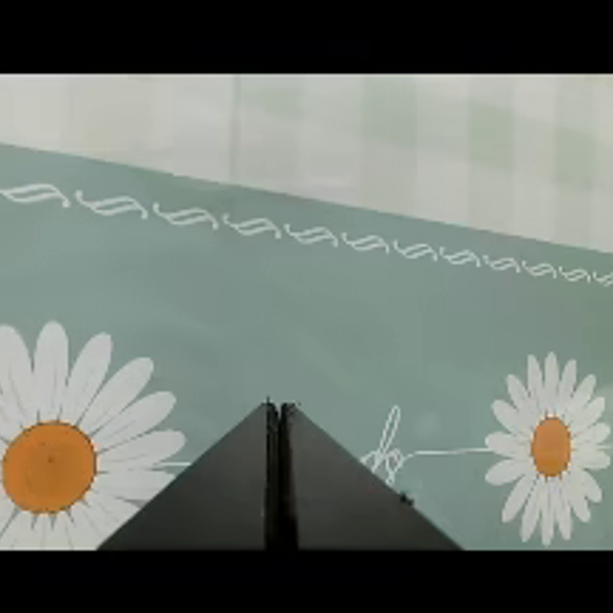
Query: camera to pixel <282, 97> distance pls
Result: The depth is 0.347 m.
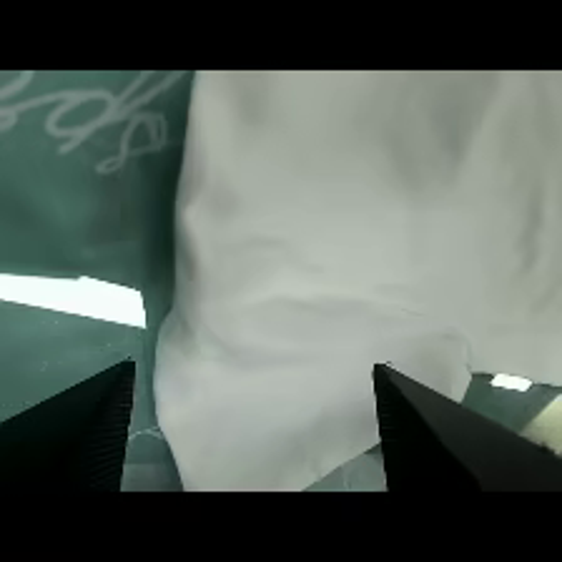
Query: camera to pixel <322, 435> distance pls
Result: The depth is 0.334 m.
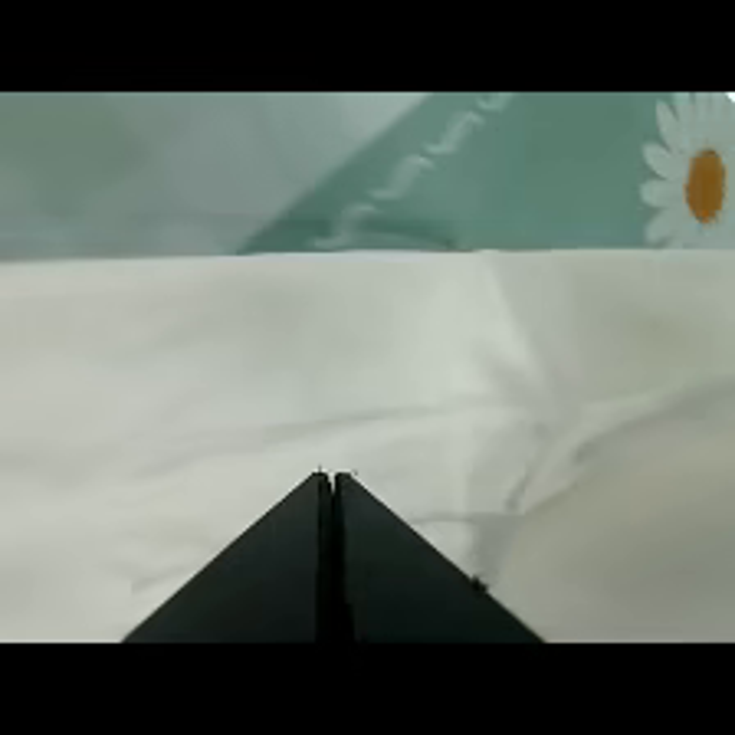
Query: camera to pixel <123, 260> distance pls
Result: The depth is 0.258 m.
